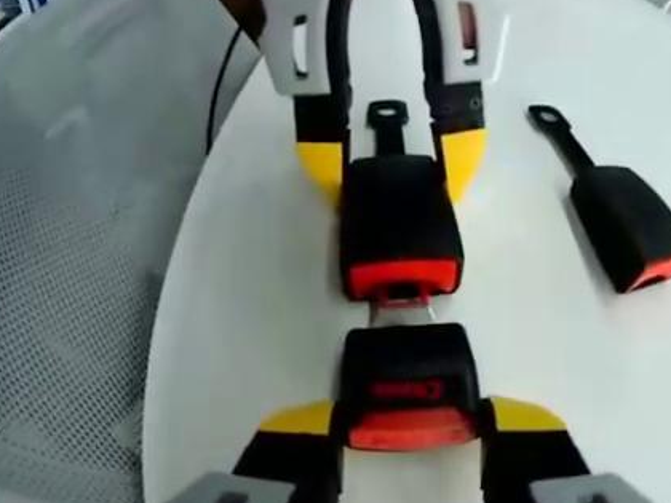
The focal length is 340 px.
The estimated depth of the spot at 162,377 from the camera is 14.9 cm.
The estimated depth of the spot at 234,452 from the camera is 12.5 cm.
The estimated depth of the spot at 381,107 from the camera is 22.2 cm.
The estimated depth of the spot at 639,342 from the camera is 11.0 cm.
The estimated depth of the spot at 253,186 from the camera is 20.6 cm.
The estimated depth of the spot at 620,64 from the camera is 25.0 cm.
